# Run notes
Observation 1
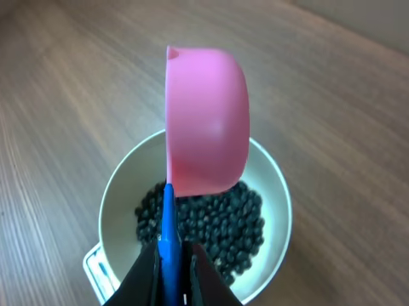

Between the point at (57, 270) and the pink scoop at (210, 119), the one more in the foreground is the pink scoop at (210, 119).
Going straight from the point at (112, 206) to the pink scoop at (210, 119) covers nineteen centimetres.
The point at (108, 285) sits thirty-one centimetres from the camera.
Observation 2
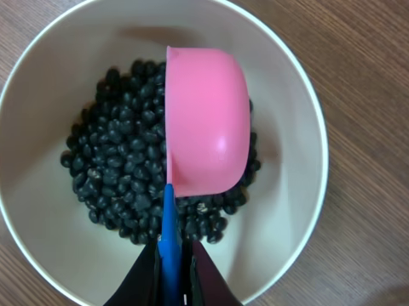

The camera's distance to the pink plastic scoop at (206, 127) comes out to ten centimetres.
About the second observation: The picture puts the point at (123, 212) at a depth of eighteen centimetres.
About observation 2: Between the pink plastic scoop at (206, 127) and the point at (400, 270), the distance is twenty-three centimetres.
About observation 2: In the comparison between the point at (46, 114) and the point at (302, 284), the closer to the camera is the point at (46, 114).
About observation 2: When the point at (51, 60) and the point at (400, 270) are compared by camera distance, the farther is the point at (400, 270).
